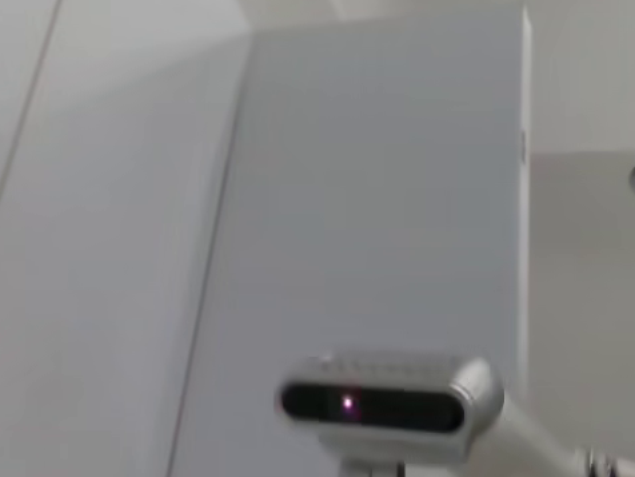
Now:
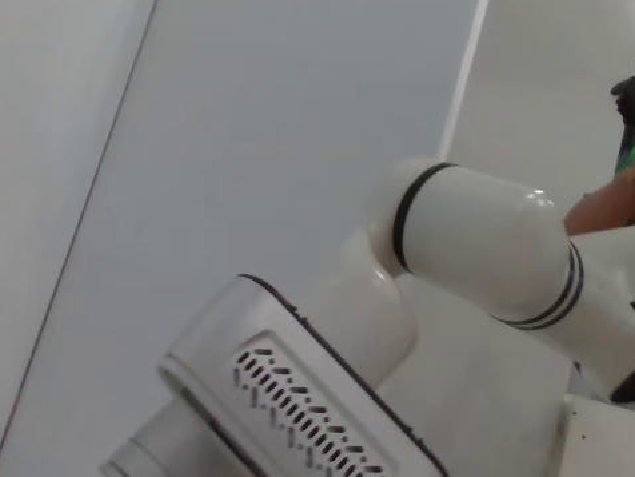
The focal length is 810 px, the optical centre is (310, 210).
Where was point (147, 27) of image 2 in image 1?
[204, 283]
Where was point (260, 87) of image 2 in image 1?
[323, 318]
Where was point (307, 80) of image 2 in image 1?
[368, 302]
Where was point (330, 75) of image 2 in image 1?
[390, 293]
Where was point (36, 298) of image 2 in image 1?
out of view
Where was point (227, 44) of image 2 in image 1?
[283, 283]
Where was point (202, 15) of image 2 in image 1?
[254, 260]
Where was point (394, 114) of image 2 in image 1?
[463, 319]
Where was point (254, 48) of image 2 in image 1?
[310, 282]
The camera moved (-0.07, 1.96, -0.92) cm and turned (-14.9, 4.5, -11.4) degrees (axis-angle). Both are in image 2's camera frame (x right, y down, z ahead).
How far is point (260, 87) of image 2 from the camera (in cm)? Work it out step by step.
Same point in image 1: (323, 318)
Lens distortion: small
Corrected for the turn = (323, 318) rotated by (14.9, -4.5, 11.4) degrees = (259, 102)
Disparity in y = 102 - 87 = 15 px
Pixels from centre = 102 - 210 = -108 px
Depth = (focal length * move down - pixels from centre * move ahead) / disparity = (810 * 1.96 - (-108) * (-0.92)) / 15 = (1587.6 - 99.36) / 15 = 1488.24 / 15 = 99.2 cm
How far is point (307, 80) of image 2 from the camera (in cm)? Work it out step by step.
Same point in image 1: (368, 302)
Lens distortion: small
Corrected for the turn = (368, 302) rotated by (14.9, -4.5, 11.4) degrees = (306, 95)
Disparity in y = 95 - 80 = 15 px
Pixels from centre = 95 - 210 = -115 px
Depth = (focal length * move down - pixels from centre * move ahead) / disparity = (810 * 1.96 - (-115) * (-0.92)) / 15 = (1587.6 - 105.8) / 15 = 1481.8 / 15 = 98.8 cm
